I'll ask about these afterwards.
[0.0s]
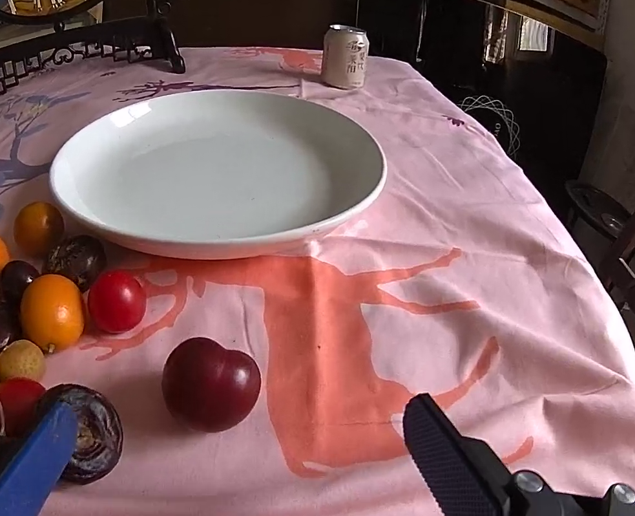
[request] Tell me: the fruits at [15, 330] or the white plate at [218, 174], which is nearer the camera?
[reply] the fruits
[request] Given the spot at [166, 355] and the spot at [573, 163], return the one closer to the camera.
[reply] the spot at [166, 355]
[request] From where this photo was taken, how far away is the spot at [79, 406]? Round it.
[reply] 13 cm
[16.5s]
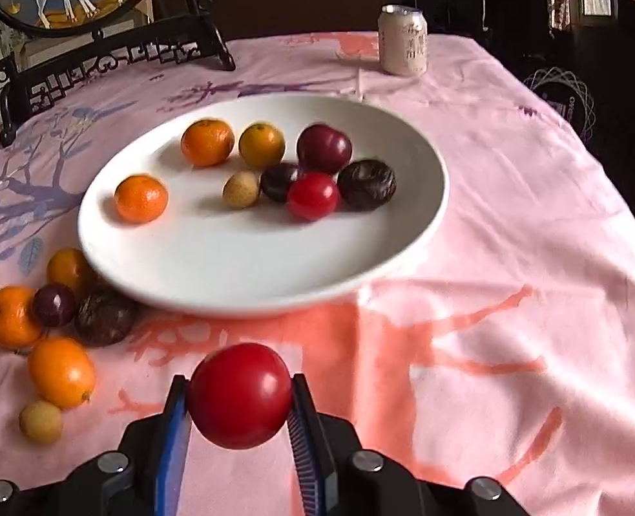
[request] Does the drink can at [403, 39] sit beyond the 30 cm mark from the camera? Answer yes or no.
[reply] yes
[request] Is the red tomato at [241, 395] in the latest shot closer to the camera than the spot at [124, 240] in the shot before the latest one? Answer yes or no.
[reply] yes
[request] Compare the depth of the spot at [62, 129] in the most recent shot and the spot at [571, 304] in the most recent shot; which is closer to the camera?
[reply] the spot at [571, 304] in the most recent shot
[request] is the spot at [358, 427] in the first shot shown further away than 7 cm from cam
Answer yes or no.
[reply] yes
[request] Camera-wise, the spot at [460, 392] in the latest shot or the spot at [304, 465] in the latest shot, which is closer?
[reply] the spot at [304, 465] in the latest shot
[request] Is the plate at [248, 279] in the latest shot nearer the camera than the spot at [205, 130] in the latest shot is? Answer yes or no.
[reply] yes
